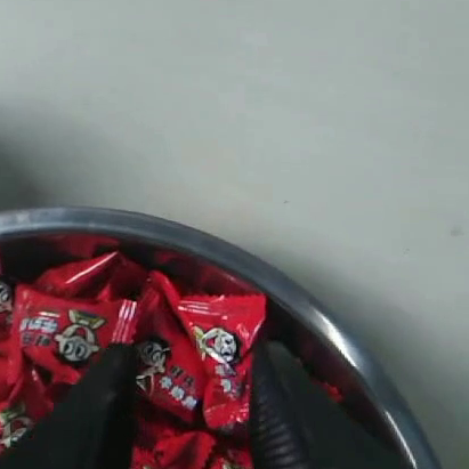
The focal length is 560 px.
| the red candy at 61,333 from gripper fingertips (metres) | 0.061 |
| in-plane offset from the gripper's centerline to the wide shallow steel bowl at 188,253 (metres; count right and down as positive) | -0.001, -0.006 |
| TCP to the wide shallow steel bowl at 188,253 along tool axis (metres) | 0.057 |
